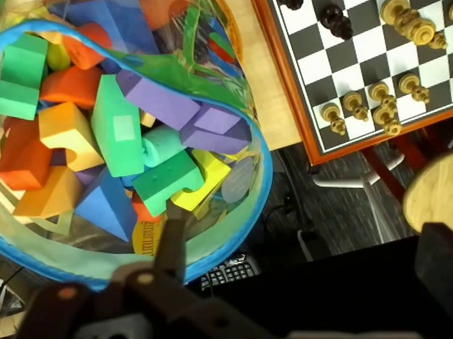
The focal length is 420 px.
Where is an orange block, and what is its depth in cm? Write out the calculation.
Pixel: (69, 85)
Opposite edges: (45, 78), (97, 89)
Apparent span = sqrt((97 - 45)**2 + (89 - 78)**2) = 53 px
Actual span ~ 5.1 cm
Distance from the camera = focal length * actual span / apparent span = 420 * 5.1 / 53 = 40.4 cm
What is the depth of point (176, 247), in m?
0.134
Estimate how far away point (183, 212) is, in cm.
53.5
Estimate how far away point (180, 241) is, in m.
0.138
